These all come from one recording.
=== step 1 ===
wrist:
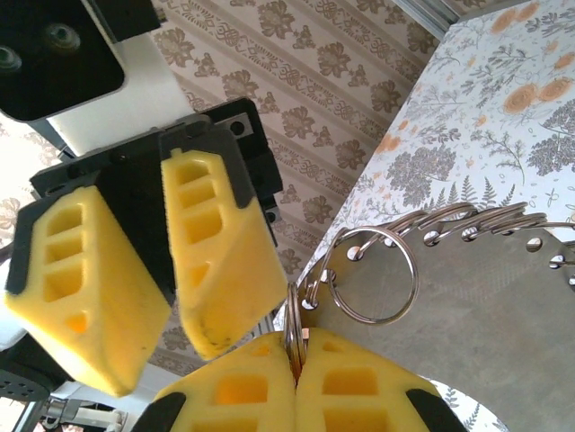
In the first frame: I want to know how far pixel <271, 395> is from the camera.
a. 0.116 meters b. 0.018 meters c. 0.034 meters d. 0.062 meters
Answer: d. 0.062 meters
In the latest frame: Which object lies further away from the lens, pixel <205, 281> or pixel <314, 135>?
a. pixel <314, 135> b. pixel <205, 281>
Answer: a. pixel <314, 135>
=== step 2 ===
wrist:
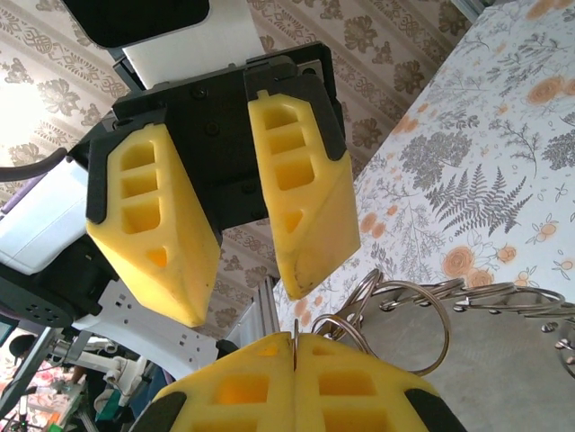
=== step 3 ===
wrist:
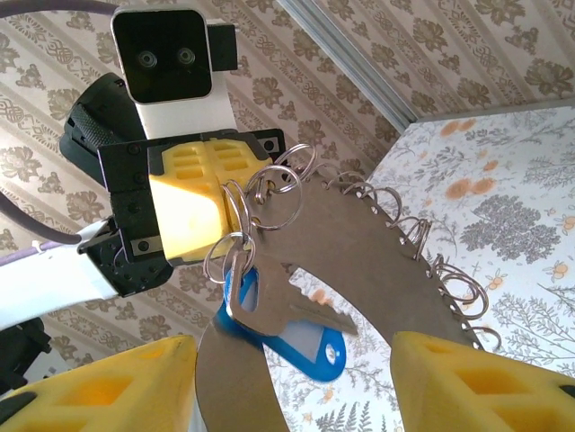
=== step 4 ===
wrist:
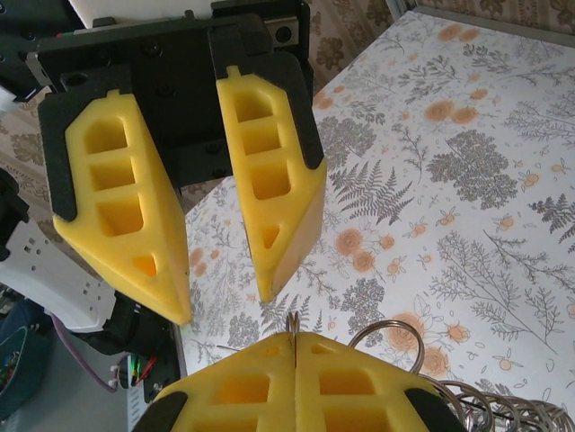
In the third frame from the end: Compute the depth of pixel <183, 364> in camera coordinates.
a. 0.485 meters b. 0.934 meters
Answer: a. 0.485 meters
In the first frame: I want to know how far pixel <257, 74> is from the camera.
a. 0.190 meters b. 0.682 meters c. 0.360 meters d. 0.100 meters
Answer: b. 0.682 meters
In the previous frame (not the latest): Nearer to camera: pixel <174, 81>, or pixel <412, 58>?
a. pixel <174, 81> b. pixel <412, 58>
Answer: a. pixel <174, 81>
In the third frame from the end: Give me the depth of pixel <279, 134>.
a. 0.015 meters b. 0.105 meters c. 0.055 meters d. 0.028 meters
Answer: b. 0.105 meters
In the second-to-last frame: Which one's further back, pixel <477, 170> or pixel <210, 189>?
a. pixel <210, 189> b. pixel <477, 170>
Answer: b. pixel <477, 170>
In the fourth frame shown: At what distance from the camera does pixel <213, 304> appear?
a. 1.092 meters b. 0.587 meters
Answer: b. 0.587 meters
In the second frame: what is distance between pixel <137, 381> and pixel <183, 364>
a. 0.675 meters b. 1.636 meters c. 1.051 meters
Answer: c. 1.051 meters
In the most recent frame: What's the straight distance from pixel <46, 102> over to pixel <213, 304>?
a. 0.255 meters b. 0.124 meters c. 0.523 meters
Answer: c. 0.523 meters
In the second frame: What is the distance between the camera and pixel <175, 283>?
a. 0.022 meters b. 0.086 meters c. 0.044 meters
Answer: b. 0.086 meters
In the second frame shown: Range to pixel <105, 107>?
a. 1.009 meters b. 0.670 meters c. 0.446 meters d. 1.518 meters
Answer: b. 0.670 meters
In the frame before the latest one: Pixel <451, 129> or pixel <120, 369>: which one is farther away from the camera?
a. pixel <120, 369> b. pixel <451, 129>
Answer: b. pixel <451, 129>
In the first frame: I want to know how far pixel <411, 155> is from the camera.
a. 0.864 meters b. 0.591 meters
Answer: b. 0.591 meters
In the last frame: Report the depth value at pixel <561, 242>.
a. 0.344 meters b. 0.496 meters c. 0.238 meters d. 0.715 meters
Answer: a. 0.344 meters
